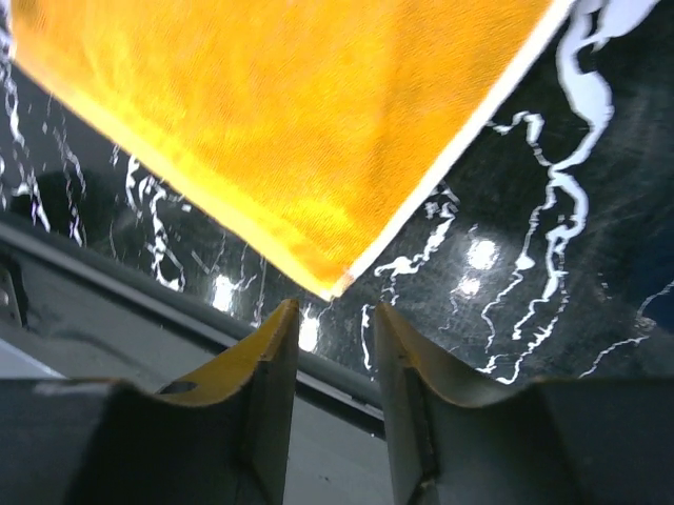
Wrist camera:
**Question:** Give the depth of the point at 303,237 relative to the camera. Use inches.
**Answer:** ~8.5 inches

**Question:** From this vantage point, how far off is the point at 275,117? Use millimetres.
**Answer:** ~195 millimetres

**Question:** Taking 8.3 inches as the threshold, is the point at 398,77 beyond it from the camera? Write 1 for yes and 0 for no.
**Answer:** 0

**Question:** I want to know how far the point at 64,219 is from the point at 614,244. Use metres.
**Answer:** ~0.344 metres

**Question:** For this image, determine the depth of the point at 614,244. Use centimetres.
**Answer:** ~16.5 centimetres

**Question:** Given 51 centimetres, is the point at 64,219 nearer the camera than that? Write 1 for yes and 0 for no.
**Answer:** 1

